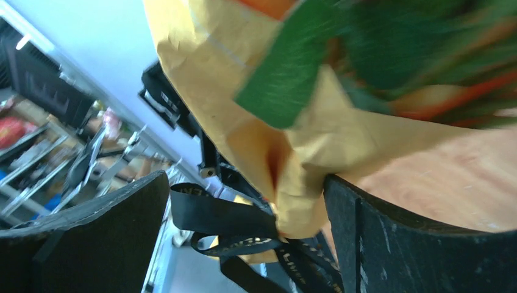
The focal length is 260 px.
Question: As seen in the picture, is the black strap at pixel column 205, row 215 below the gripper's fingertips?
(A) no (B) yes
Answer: B

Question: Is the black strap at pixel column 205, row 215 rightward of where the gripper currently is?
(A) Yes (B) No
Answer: B

